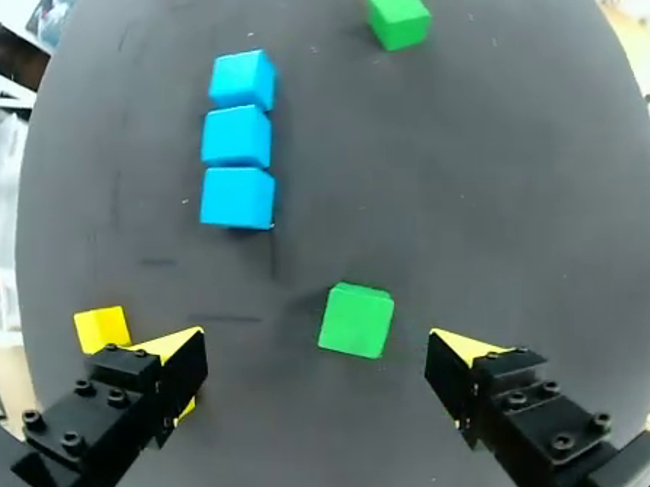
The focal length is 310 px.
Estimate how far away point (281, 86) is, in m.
0.19
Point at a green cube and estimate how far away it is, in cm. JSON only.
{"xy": [356, 320], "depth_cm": 13.4}
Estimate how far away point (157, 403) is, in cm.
6.3
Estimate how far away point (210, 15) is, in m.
0.21
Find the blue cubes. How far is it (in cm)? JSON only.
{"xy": [236, 135], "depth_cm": 15.6}
